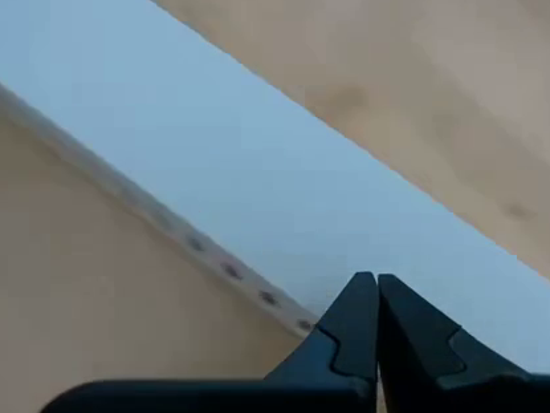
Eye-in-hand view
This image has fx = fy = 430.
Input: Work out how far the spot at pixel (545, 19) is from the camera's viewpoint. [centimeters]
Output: 23.4 centimeters
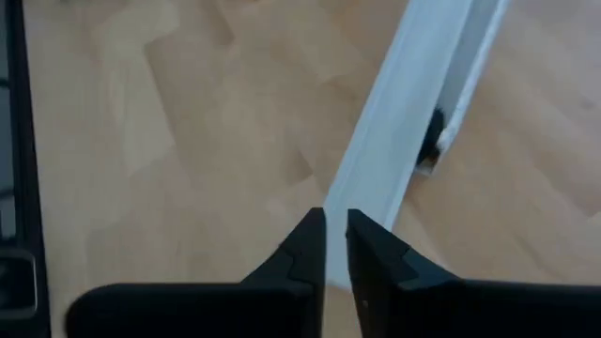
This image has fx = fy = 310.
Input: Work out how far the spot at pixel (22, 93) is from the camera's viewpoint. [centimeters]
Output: 29.9 centimeters
